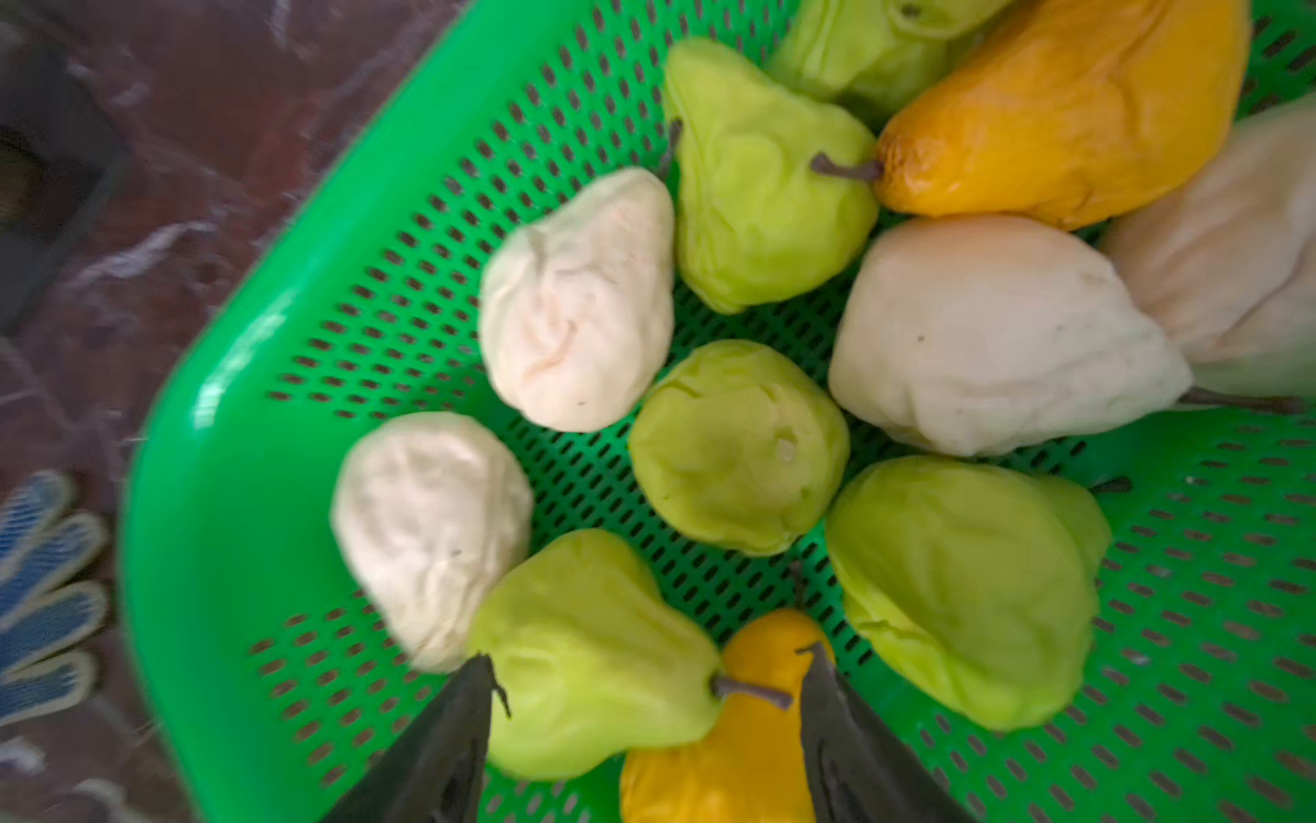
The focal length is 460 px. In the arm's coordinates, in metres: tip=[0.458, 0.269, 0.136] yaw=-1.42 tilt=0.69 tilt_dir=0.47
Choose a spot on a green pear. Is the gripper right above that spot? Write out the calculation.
Green pear: at (591, 670)
Going straight down, the gripper lands at: (679, 630)
Gap right in the picture ~ -0.023 m
Gap up in the picture ~ -0.009 m
Picture right, in the arm's axes = (cos(yaw), sin(yaw)) = (cos(-1.42), sin(-1.42)) = (0.150, -0.989)
Picture up, in the arm's axes = (-sin(yaw), cos(yaw)) = (0.989, 0.150)
Move = gap right * picture right + gap up * picture up = -0.023 * (0.150, -0.989) + (-0.009) * (0.989, 0.150) = (-0.012, 0.021) m
Target = tip + move = (0.458, 0.269) + (-0.012, 0.021) = (0.446, 0.290) m
Distance to move = sqrt((-0.012)**2 + 0.021**2) = 0.024 m
Lined up (within 0.02 m)? 0.024 >= 0.02, so no
